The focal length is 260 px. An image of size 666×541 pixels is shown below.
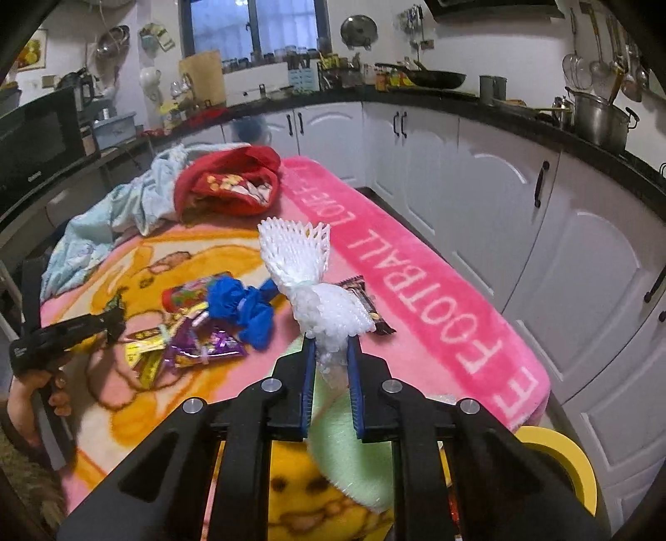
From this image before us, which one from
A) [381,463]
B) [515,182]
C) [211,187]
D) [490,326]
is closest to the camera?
[381,463]

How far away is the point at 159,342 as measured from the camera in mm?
204

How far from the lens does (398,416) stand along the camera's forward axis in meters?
0.065

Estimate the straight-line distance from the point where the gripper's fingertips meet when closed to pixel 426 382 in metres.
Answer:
0.112

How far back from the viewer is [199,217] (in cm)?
46.3

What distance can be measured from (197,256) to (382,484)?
371mm

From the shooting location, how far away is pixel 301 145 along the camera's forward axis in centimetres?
135.3

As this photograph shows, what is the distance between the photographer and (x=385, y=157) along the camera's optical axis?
127.9cm

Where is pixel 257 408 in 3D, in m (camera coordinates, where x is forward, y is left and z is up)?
(0.066, 0.021, -0.040)

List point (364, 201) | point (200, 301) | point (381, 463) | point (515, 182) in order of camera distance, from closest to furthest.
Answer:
point (381, 463) → point (200, 301) → point (364, 201) → point (515, 182)

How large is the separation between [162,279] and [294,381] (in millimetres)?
338

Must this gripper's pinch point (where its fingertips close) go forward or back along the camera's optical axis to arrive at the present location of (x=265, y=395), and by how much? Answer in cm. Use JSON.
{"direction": "back", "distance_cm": 5.8}

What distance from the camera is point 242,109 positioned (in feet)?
3.730

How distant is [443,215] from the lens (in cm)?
94.9

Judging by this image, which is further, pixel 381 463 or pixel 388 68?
pixel 388 68

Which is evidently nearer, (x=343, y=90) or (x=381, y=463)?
(x=381, y=463)

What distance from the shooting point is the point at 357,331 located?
11.8cm

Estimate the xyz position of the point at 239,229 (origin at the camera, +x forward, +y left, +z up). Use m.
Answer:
(0.403, 0.152, 0.073)

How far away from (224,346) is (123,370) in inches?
5.70

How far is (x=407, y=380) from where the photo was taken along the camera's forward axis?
0.192m

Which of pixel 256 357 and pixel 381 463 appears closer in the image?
pixel 381 463

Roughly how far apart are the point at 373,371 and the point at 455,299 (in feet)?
0.671

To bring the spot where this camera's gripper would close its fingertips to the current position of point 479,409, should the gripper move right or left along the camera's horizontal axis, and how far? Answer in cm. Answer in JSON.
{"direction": "right", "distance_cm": 4.5}

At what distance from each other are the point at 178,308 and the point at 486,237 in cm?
85.3

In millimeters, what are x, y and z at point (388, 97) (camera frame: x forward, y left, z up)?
(1011, -283, 860)

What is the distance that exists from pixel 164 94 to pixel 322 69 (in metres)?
1.203

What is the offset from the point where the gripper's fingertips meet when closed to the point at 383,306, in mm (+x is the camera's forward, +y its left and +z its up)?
(127, -53, 2)
